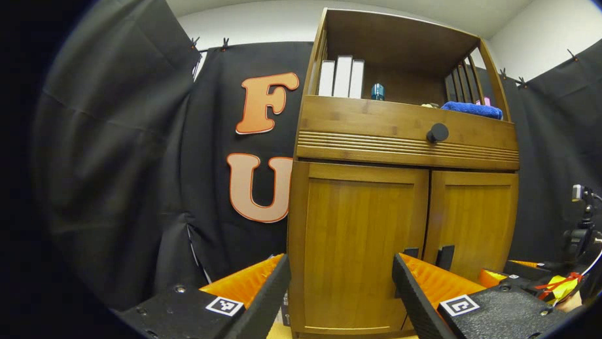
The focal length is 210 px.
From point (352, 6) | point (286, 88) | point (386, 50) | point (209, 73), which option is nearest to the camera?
point (386, 50)

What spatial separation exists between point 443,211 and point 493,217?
0.157m

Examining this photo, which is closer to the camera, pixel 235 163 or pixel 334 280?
pixel 334 280

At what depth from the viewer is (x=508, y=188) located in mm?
316

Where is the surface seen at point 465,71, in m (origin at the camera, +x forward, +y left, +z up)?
(0.528, -0.611, 0.429)

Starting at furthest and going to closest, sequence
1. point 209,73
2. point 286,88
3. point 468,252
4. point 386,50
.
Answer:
point 209,73 > point 286,88 > point 386,50 > point 468,252

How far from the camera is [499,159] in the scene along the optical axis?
0.326m

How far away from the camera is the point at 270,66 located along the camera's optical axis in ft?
3.003

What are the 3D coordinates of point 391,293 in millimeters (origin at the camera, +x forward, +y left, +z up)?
(356, -179, -320)

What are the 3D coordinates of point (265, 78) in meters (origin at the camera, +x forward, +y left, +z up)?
(0.899, 0.187, 0.477)

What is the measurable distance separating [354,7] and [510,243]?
231.1cm

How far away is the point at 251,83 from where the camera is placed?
909 mm

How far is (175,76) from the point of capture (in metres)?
0.815

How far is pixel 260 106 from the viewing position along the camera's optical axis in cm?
87.8

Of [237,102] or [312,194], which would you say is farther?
[237,102]

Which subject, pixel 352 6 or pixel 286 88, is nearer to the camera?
pixel 286 88

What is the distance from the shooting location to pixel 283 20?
145.0 centimetres

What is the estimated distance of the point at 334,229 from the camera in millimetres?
390

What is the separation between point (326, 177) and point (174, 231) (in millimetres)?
783

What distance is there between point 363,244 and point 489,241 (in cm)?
32.9

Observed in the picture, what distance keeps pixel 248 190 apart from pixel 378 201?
615 millimetres

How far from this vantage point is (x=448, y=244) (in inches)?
13.78

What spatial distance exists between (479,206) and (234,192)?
87.9cm
